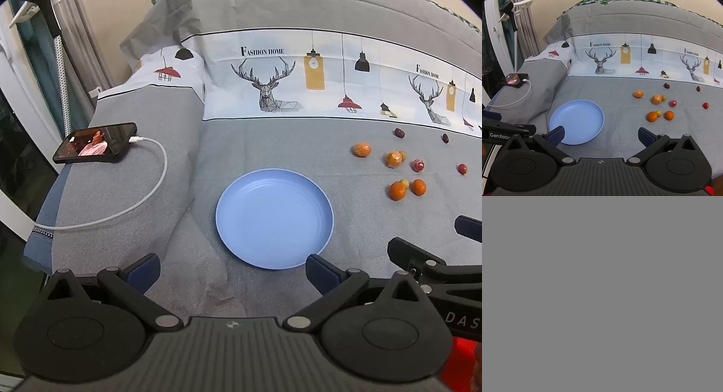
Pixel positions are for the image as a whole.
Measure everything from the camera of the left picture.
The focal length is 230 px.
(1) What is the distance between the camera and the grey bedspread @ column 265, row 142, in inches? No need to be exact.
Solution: 20
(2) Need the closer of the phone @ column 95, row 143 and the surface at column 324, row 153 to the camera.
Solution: phone @ column 95, row 143
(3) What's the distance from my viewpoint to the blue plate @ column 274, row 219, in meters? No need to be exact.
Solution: 0.38
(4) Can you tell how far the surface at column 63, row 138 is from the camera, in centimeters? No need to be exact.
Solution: 72
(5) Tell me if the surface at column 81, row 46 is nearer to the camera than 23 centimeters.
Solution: No
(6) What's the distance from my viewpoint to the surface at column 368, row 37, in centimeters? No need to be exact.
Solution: 46
